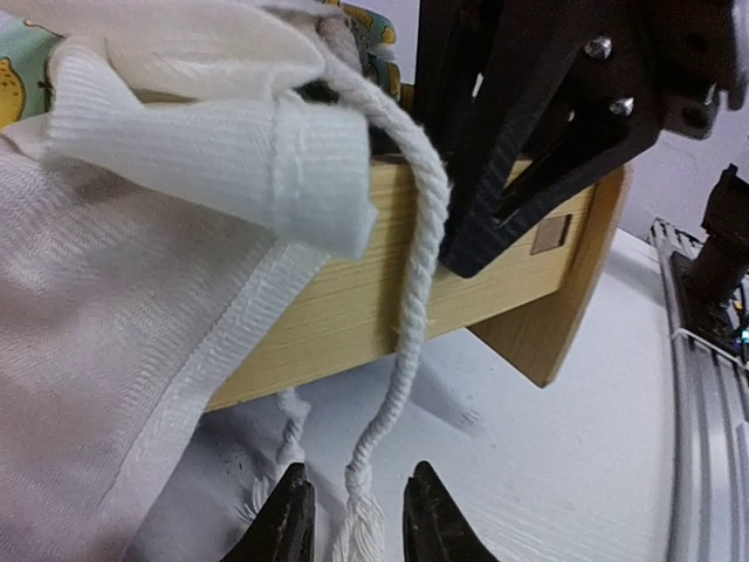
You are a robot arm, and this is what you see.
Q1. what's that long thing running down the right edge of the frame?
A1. It's a silver, grooved metal rail.

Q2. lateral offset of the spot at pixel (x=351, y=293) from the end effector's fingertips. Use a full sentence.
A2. The TCP must translate sideways to align with the spot at pixel (x=351, y=293), by 0.2cm to the left.

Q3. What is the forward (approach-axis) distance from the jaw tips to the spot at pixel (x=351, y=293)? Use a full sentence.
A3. Moving straight along its axis, the tool tip reaches the level of the spot at pixel (x=351, y=293) after 1.5cm.

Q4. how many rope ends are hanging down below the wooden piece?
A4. Two rope ends hang below it.

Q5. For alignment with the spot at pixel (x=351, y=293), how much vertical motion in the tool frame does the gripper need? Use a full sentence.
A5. From the hand camera's perspective, the spot at pixel (x=351, y=293) is offset from the gripper centerline by 4.7cm up.

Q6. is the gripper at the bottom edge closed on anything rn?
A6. No, its black fingers look open, with a white cord hanging between them.

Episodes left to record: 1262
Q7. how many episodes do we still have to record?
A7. 1262 episodes

